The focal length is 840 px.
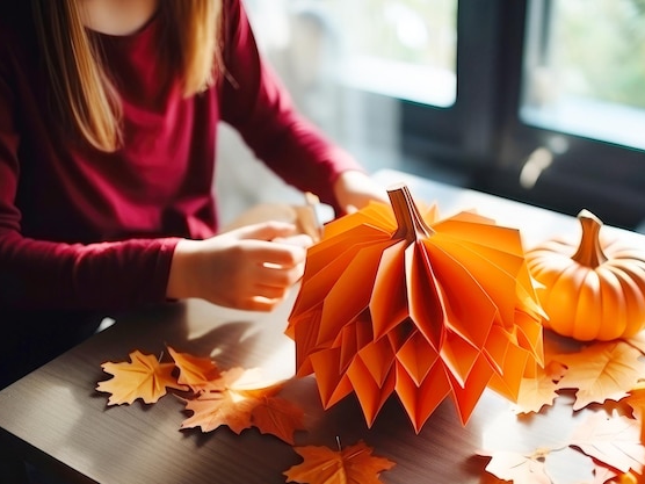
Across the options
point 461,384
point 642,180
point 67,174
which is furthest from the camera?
point 642,180

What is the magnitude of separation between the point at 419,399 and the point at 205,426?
0.17m

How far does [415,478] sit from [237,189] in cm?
91

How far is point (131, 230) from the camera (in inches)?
37.8

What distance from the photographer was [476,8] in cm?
126

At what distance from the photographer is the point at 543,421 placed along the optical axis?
652mm

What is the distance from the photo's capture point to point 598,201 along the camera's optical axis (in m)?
1.29

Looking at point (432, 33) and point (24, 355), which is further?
point (432, 33)

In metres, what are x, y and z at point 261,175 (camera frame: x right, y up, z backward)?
(-0.11, 0.11, -1.46)

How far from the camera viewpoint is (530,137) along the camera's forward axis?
1325 millimetres

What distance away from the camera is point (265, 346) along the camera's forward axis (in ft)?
2.48

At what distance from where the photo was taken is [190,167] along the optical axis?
1027 millimetres

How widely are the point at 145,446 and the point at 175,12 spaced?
50 cm

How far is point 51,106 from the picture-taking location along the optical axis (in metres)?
0.86

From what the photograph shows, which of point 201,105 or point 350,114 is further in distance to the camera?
point 350,114

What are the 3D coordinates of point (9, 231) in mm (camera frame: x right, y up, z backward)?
(-302, 10, -810)

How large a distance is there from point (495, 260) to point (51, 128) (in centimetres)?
49

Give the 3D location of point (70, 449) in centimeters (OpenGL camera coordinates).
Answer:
(-19, -16, -64)

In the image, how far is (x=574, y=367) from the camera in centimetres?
70

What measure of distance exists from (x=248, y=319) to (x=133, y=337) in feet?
0.35

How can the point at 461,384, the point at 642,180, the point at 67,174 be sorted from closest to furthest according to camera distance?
the point at 461,384, the point at 67,174, the point at 642,180

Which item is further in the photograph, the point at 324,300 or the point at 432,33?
the point at 432,33

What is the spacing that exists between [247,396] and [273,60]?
31.4 inches
